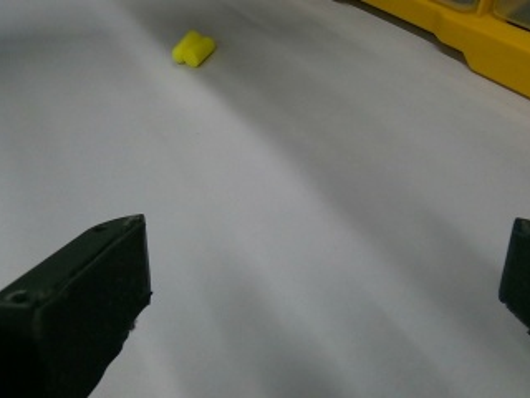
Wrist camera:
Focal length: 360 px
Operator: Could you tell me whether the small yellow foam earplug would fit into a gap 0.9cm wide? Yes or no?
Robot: No
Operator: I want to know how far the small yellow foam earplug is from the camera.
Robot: About 24.2cm
